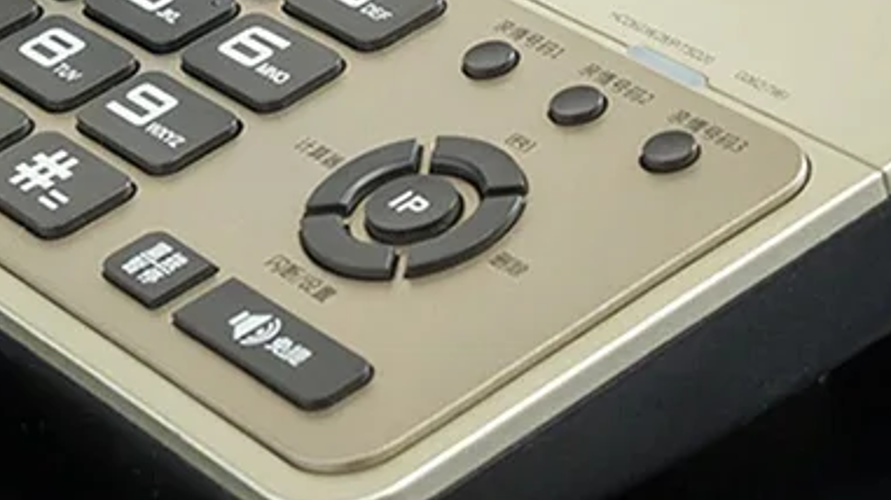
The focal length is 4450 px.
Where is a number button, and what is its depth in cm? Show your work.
Pixel: (263, 64)
Endpoints: (181, 59), (342, 71)
Apparent size = √((342 − 181)² + (71 − 59)²) = 161 px
True size ≈ 2.3 cm
Depth = focal length × true size ÷ apparent size = 4450 × 2.3 ÷ 161 = 63.6 cm
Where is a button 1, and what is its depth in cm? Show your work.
Pixel: (274, 346)
Endpoints: (190, 302), (356, 389)
Apparent size = √((356 − 190)² + (389 − 302)²) = 187 px
True size ≈ 2.5 cm
Depth = focal length × true size ÷ apparent size = 4450 × 2.5 ÷ 187 = 59.5 cm
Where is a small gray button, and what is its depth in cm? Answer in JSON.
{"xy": [52, 185], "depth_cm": 62.5}
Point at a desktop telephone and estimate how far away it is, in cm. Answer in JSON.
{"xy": [361, 33], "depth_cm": 64.9}
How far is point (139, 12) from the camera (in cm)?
66.5
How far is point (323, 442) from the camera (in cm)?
57.2
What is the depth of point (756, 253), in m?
0.597
